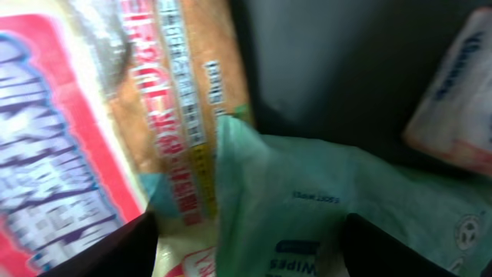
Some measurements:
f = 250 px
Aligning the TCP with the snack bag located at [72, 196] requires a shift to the left.
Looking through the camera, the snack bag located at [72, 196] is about 7.8 centimeters away.
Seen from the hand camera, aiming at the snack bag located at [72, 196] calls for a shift up.
